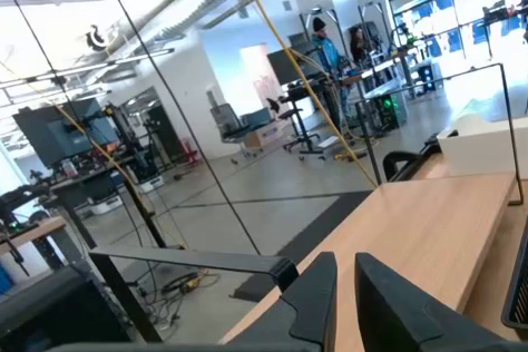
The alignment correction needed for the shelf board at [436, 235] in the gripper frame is 121 millimetres right and 112 millimetres down.
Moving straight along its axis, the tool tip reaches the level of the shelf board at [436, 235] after 264 millimetres.
